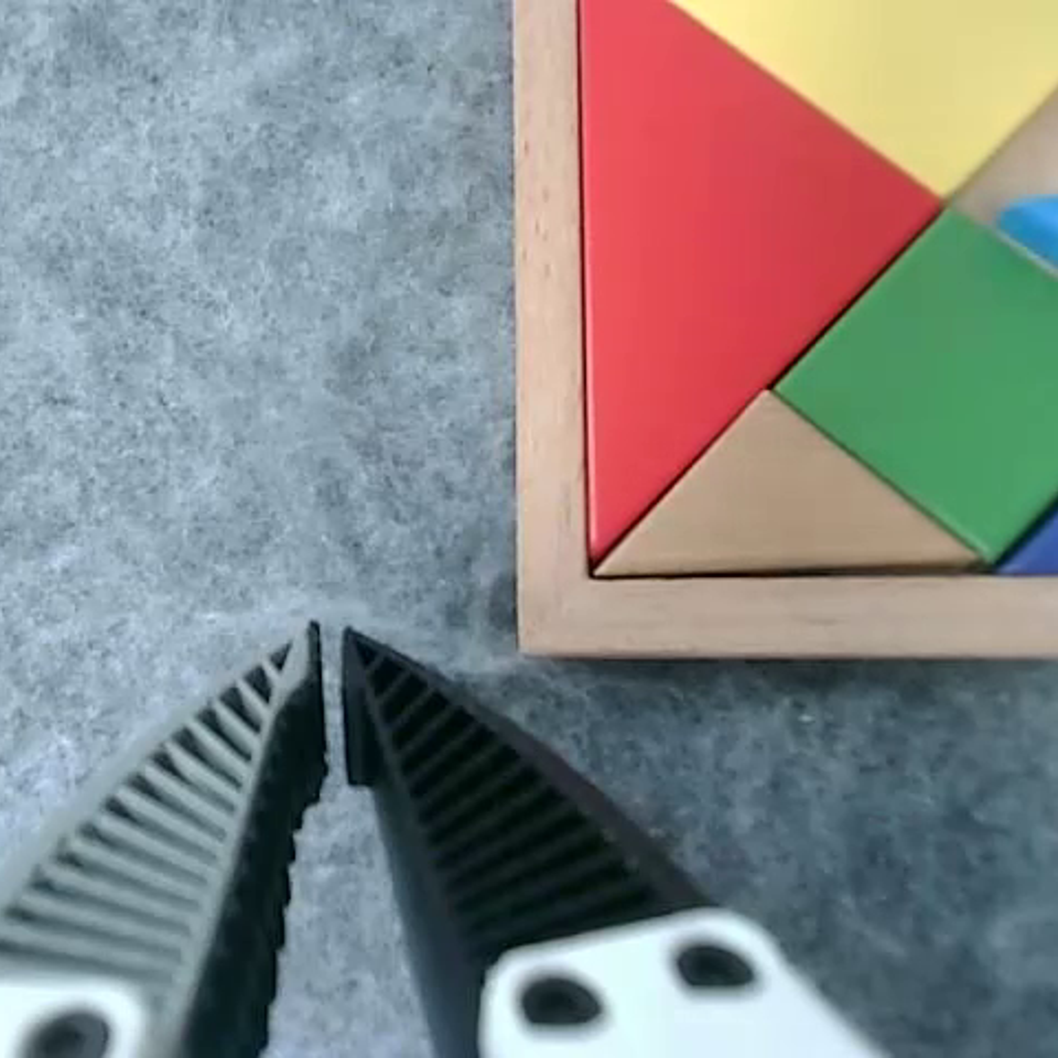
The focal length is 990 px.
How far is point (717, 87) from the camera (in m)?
0.145
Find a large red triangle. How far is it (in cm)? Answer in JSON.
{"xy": [693, 265], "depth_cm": 14.0}
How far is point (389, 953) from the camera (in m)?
0.140
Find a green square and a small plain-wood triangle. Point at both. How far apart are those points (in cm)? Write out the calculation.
Green square: pixel (970, 378), depth: about 13.1 cm
Small plain-wood triangle: pixel (783, 505), depth: about 13.2 cm
Gap across the image: about 2.9 cm
Depth gap = 13.2 - 13.1 = 0.1 cm
Total distance = sqrt(gap across the image^2 + depth gap^2) = sqrt(2.9^2 + 0.1^2) = 2.9 cm
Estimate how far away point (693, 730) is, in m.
0.139
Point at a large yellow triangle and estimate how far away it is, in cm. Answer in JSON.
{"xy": [911, 69], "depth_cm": 14.1}
